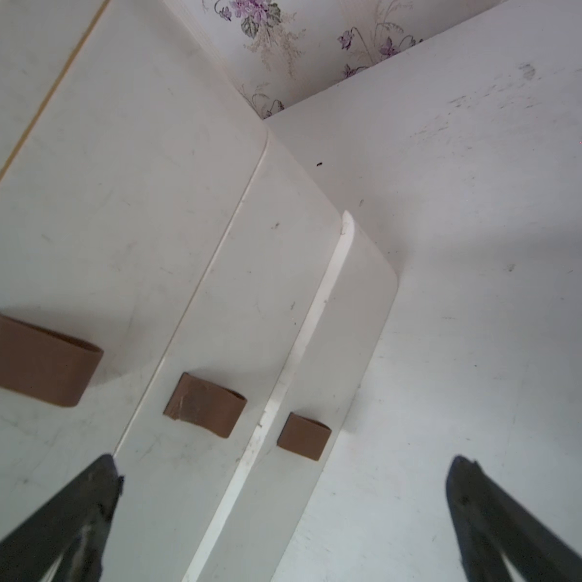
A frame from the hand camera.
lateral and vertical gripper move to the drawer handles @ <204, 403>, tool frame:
4 cm to the left, then 3 cm down
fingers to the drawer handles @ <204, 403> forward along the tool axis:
6 cm
